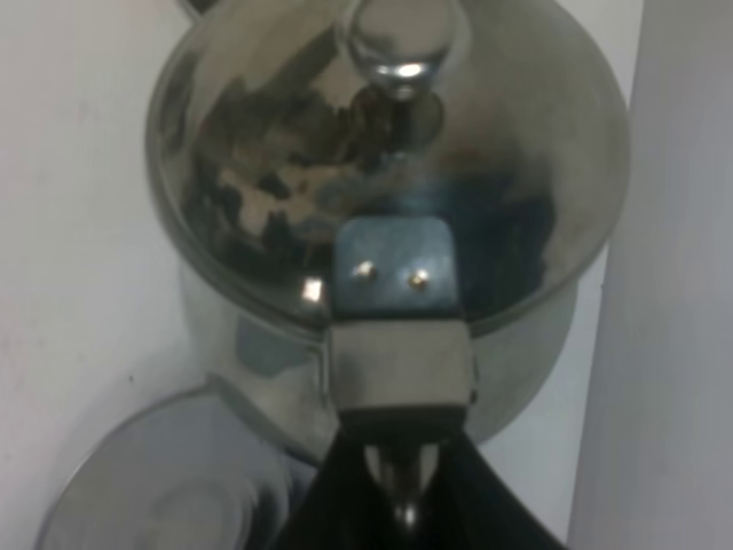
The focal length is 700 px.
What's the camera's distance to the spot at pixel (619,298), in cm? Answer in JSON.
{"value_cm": 37.6}
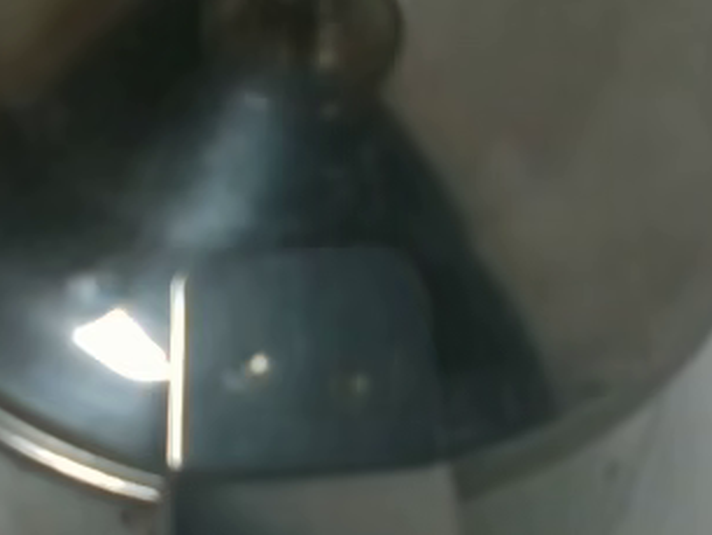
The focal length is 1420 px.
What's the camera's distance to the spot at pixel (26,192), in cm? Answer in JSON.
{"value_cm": 12.7}
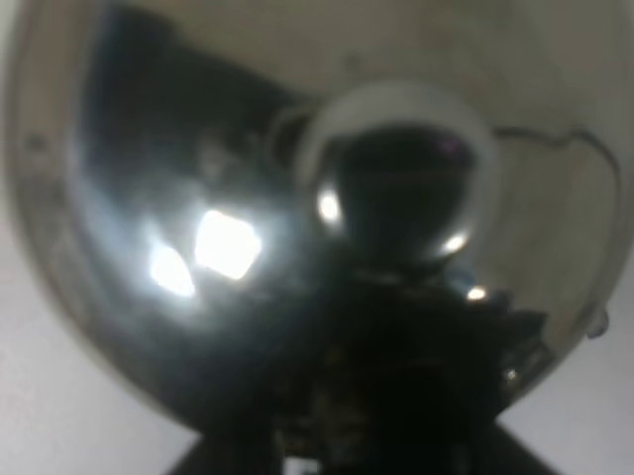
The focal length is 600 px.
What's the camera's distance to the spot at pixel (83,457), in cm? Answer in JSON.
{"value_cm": 15.9}
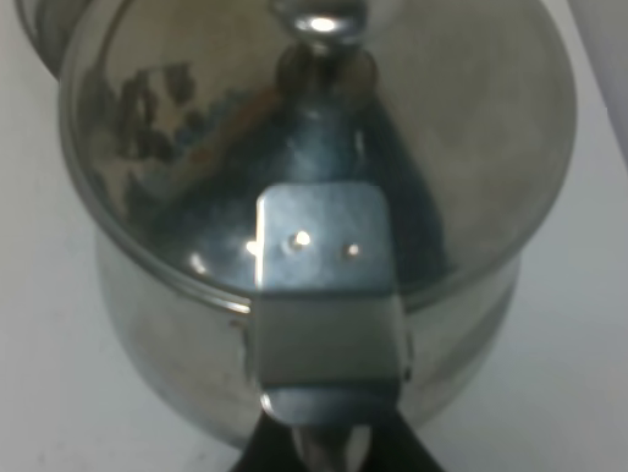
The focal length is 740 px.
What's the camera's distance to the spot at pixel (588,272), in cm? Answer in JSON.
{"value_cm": 31.8}
